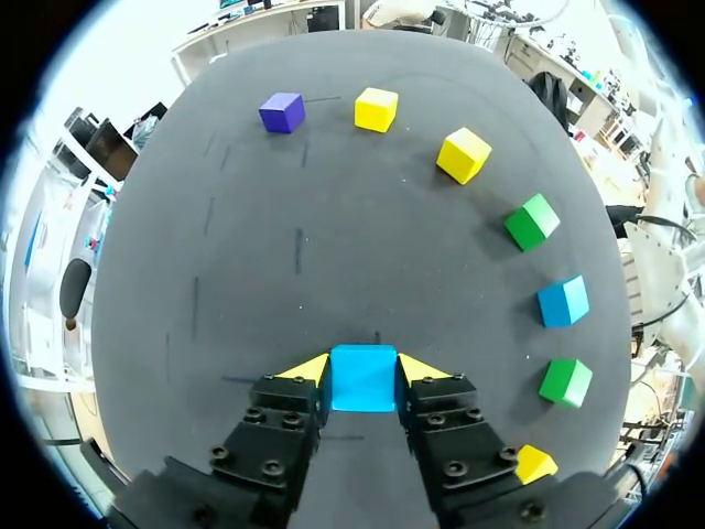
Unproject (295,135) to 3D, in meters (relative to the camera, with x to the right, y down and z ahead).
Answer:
(-0.063, -0.126, 0.185)

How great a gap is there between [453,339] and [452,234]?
2.89 inches

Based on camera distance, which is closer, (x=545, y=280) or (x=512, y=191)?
(x=545, y=280)

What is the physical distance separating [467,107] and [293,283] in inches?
10.71

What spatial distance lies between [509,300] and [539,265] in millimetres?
48

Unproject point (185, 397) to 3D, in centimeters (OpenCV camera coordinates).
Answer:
(-13.5, 9.7, 11.7)

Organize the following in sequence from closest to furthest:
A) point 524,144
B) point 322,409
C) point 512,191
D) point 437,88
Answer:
point 322,409 → point 512,191 → point 524,144 → point 437,88

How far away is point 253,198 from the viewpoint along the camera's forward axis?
164mm

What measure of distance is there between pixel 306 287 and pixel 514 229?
0.16m

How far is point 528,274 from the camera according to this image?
148mm

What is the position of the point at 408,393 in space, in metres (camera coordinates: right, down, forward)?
(0.016, 0.045, 0.075)

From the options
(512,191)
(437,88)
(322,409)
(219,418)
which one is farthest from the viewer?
(437,88)

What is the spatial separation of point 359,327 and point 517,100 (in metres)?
0.40

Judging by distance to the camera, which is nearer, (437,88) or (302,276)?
(302,276)

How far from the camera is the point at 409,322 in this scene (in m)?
0.14

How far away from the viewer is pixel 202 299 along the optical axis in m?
0.14

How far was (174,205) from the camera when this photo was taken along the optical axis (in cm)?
16.5

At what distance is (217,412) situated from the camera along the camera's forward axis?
116mm

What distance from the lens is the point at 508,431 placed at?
4.46 inches

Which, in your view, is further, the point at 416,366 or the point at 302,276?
the point at 302,276

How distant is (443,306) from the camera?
0.14 meters

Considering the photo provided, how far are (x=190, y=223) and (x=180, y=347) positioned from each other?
0.10m

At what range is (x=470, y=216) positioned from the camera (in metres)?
0.16
